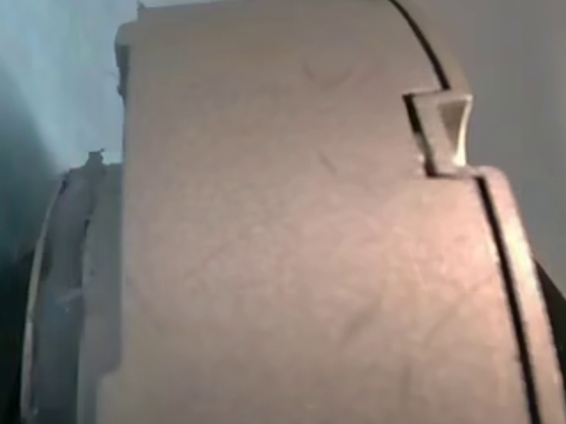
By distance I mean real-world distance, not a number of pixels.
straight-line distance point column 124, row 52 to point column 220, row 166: 2.3 cm
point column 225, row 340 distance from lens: 6.0 cm
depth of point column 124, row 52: 7.9 cm
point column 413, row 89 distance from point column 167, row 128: 2.6 cm
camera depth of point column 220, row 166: 6.7 cm
